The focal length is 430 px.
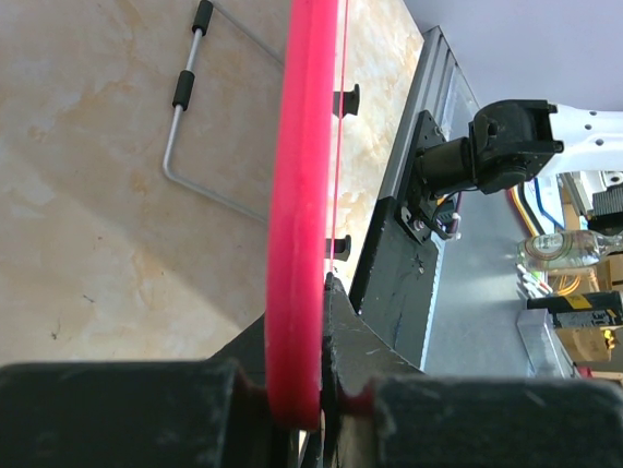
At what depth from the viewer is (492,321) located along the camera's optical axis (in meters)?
0.650

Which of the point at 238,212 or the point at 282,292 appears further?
the point at 238,212

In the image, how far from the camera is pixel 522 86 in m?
0.780

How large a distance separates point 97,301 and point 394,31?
53.1 centimetres

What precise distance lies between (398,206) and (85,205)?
0.330m

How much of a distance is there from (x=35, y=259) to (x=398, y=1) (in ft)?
1.990

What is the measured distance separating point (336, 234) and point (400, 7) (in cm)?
42.2

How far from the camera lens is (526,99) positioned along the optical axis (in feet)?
1.440

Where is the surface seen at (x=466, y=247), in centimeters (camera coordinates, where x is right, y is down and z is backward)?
(22.6, 1.9, -62.3)

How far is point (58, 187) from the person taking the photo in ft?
0.724

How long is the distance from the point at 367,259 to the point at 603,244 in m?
0.554

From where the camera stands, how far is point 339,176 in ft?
1.357

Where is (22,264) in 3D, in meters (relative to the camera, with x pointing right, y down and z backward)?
(-0.140, 0.015, -0.202)

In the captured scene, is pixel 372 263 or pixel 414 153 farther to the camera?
pixel 414 153

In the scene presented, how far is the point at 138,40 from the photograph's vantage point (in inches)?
10.73

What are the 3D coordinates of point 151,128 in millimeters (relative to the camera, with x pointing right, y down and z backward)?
(-102, -67, -269)

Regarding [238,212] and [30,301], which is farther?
[238,212]

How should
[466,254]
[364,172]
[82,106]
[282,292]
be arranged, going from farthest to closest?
[466,254], [364,172], [82,106], [282,292]

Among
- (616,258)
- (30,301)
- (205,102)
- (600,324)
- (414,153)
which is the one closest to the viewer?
(30,301)

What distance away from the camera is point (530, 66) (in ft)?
2.432

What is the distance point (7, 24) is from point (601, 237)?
862 mm

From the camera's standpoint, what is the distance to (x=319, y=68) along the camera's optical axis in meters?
0.060

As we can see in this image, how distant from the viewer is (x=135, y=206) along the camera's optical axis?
0.251 meters
